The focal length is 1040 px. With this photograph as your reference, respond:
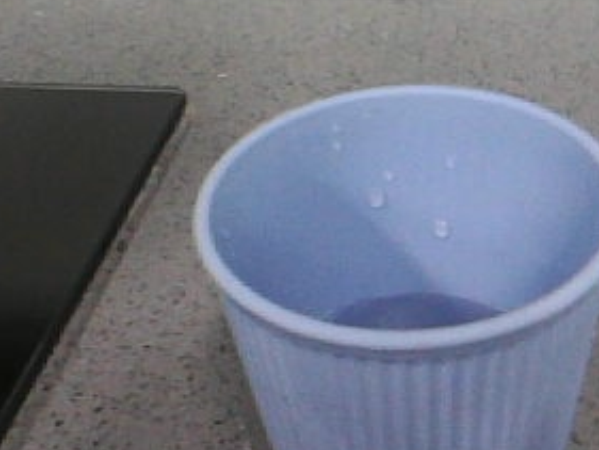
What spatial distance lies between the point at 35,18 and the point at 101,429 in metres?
0.283

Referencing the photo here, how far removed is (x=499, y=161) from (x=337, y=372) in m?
0.075

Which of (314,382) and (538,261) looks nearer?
(314,382)

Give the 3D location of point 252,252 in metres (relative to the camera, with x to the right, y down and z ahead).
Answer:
(-0.010, 0.006, 0.220)

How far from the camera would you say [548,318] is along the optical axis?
6.66 inches

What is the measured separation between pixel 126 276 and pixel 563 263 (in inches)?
7.31

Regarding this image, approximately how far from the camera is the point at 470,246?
0.236 m

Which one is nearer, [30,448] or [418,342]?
[418,342]

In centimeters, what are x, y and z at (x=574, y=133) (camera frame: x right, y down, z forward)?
(5.5, -1.8, 20.9)

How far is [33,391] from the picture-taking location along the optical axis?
0.319 meters

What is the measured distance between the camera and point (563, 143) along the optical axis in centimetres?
21.0

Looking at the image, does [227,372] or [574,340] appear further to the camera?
[227,372]

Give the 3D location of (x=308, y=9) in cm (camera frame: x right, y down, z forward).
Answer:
(0.4, -10.3, 50.1)

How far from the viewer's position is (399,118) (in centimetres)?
23.0

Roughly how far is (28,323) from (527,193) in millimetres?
182

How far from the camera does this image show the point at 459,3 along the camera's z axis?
491 millimetres

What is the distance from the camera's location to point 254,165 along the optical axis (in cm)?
22.2

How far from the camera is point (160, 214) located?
0.386 meters

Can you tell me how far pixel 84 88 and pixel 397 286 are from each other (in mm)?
247

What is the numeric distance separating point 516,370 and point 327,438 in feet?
0.119

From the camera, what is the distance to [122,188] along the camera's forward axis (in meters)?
0.391

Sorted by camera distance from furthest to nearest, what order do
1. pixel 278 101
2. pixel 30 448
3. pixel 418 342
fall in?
1. pixel 278 101
2. pixel 30 448
3. pixel 418 342

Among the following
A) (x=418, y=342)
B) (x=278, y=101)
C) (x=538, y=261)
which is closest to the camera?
(x=418, y=342)
